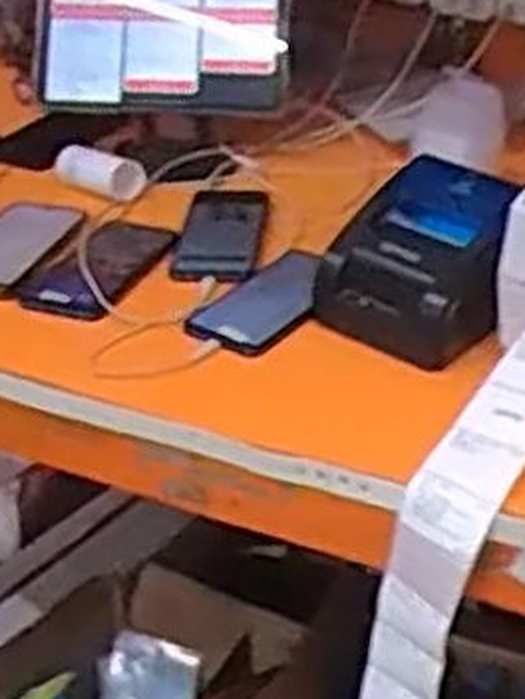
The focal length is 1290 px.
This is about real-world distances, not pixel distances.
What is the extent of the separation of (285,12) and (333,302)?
1.392 feet

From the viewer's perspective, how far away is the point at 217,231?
47.64 inches

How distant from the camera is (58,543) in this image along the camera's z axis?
1585 mm

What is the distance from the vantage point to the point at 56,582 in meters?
1.468

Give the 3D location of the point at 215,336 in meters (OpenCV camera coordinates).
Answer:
(-0.037, -0.010, 1.037)

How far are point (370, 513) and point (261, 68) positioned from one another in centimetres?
58.7

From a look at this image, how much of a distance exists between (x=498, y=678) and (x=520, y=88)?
67.2 cm

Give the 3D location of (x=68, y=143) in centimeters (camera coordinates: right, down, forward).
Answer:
(-19.8, -21.1, 133.6)

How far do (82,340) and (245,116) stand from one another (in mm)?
384

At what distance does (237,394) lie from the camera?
3.382 feet

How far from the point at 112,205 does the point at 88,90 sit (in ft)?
0.410

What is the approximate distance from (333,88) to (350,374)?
465 mm

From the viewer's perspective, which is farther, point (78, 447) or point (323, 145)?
point (323, 145)

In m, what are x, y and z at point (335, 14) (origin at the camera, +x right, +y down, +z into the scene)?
(0.077, -0.356, 1.366)

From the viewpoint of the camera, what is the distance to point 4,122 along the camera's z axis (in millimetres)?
1445

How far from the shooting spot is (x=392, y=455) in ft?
3.346

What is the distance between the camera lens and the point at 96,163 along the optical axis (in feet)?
4.229

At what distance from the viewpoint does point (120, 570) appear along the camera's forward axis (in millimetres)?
1521

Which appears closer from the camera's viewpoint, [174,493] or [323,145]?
[174,493]

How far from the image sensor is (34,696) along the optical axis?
138.4 centimetres
